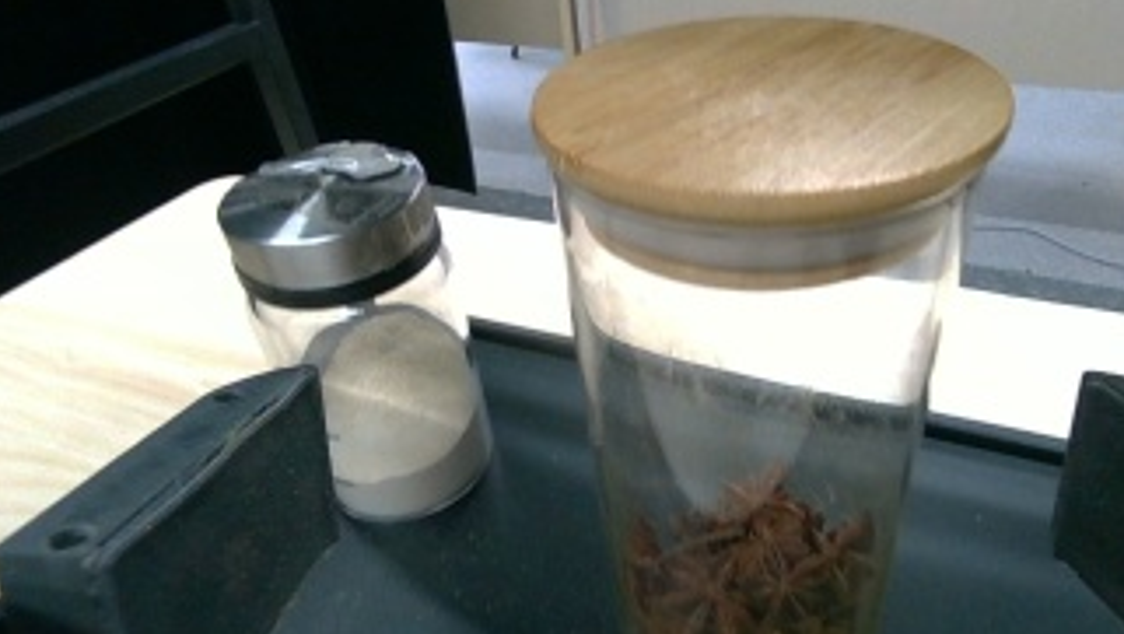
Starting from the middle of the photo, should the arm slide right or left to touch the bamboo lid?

right

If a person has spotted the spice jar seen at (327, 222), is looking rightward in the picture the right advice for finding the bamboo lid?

yes

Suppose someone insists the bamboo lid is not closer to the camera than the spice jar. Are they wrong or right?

wrong

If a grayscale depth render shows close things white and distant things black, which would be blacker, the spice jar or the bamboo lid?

the spice jar

